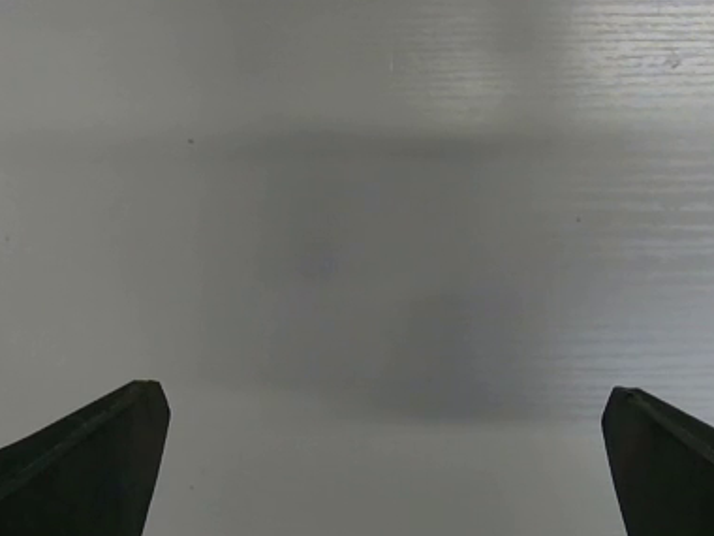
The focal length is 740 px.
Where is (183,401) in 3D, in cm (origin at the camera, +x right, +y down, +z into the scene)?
(-6.5, 5.0, 28.0)

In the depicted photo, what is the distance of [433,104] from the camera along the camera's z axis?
0.754 feet

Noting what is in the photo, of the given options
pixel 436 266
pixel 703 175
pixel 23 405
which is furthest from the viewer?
pixel 23 405

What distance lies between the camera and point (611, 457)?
142 mm

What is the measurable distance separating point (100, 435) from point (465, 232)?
0.148 m

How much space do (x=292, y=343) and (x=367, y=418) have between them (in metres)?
0.038

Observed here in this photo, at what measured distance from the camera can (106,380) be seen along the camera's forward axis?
28.5cm

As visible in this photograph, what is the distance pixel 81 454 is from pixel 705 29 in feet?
0.640

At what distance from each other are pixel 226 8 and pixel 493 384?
150 millimetres

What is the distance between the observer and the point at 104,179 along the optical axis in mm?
261

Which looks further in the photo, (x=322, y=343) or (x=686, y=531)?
(x=322, y=343)

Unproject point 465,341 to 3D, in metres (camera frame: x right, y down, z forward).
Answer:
(0.037, 0.025, 0.249)

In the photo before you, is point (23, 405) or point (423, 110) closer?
point (423, 110)

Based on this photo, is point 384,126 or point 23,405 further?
point 23,405

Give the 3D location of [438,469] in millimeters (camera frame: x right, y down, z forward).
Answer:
(30, 73, 265)

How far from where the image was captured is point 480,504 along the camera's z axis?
266 millimetres

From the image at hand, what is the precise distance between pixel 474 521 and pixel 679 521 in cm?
17.1

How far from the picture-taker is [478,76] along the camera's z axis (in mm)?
224

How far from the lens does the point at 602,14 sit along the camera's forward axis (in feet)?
0.696

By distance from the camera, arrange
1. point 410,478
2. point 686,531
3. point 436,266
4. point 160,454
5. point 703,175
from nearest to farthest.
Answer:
1. point 686,531
2. point 160,454
3. point 703,175
4. point 436,266
5. point 410,478

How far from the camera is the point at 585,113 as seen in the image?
22.1cm

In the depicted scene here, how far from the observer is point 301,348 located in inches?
10.37

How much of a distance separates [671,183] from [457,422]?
0.351ft
